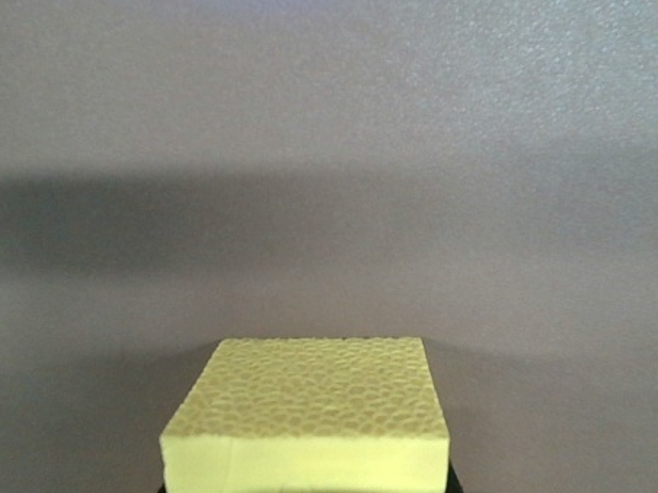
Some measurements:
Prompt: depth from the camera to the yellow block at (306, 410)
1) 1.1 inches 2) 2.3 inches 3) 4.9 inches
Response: 3) 4.9 inches

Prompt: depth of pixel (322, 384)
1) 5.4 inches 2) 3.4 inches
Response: 1) 5.4 inches

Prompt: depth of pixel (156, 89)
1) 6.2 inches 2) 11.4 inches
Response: 1) 6.2 inches

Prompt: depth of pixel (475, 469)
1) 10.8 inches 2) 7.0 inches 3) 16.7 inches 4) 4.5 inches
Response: 2) 7.0 inches

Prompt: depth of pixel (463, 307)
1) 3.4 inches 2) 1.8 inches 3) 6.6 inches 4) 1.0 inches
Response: 3) 6.6 inches

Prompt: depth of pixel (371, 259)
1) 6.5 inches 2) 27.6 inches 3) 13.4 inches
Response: 1) 6.5 inches

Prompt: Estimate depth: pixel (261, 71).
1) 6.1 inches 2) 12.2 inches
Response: 1) 6.1 inches

